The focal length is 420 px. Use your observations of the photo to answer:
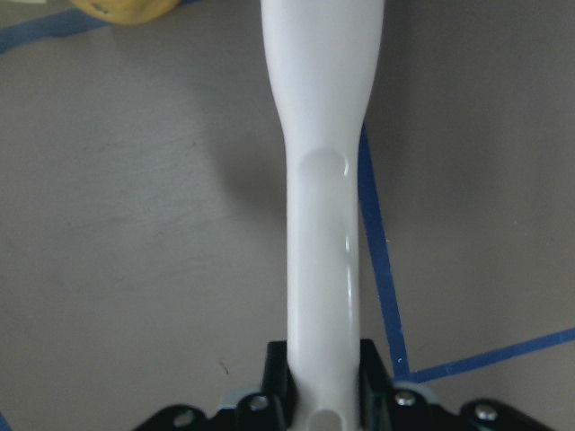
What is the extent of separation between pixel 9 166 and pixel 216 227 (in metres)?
0.102

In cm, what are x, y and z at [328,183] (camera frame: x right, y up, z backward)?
(1.1, 0.9, -13.3)

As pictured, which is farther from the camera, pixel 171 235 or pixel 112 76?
pixel 171 235

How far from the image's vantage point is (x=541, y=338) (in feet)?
0.845

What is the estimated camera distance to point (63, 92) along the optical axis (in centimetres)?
19.0

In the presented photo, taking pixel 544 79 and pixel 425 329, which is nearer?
pixel 544 79

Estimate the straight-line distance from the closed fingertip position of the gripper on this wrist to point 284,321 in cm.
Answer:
7.9

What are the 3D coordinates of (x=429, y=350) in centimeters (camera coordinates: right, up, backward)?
(8.3, -8.4, -25.3)

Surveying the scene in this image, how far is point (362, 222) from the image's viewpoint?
22.3 centimetres

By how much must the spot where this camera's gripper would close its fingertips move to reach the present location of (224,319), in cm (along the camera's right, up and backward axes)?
(-4.9, 0.0, -7.4)

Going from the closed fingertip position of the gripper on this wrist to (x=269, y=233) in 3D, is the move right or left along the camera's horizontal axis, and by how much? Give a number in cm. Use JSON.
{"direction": "left", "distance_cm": 2.3}

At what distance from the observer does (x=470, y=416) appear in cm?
10.5

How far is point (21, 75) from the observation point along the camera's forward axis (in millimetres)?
186

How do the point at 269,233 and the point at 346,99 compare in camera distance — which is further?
the point at 269,233

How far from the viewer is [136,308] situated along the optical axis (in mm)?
227

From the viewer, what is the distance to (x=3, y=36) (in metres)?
0.180

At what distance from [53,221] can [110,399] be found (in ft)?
0.367

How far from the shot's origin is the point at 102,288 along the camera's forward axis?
22.1 centimetres

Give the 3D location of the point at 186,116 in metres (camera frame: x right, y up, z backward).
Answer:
(-0.051, 0.046, -0.198)

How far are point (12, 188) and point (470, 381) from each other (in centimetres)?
28.3

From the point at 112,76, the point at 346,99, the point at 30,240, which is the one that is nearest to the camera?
the point at 346,99

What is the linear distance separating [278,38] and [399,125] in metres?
0.094

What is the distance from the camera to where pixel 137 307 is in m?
0.227

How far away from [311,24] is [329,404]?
12.0 cm

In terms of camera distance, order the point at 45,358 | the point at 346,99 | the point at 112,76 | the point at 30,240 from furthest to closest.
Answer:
the point at 45,358
the point at 30,240
the point at 112,76
the point at 346,99

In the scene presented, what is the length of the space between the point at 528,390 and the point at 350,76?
0.819ft

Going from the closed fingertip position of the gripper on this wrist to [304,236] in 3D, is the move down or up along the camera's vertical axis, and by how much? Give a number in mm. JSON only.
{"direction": "up", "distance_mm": 52}
